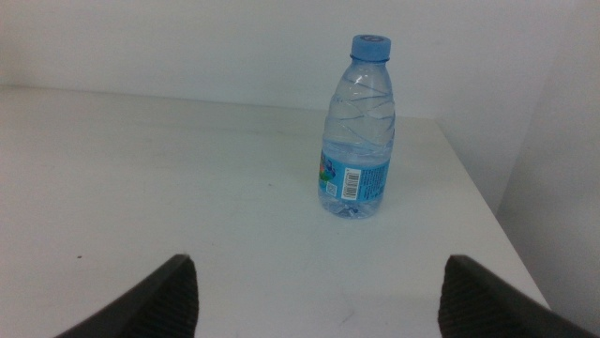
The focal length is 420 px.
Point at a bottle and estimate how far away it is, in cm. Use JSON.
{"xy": [361, 115], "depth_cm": 36.7}
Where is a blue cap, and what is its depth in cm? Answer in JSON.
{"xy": [371, 46], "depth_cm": 34.9}
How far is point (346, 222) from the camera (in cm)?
41.1
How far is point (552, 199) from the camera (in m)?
0.58
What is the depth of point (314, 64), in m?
0.61
